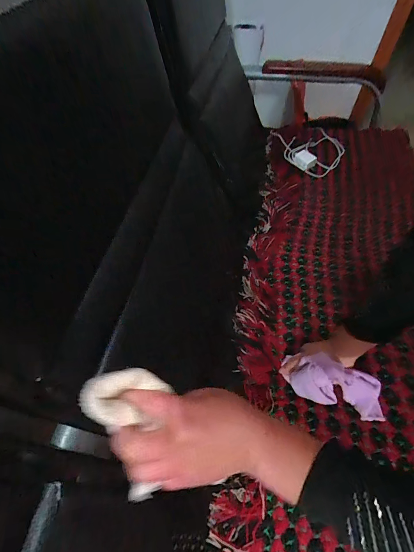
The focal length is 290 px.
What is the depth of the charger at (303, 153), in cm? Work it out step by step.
Edge pixels: (271, 131), (334, 169)
Physical size ≈ 24.5 cm
Apparent size = √((334 − 271)² + (169 − 131)²) = 74 px
Depth = focal length × physical size / apparent size = 290 × 24.5 / 74 = 96.0 cm
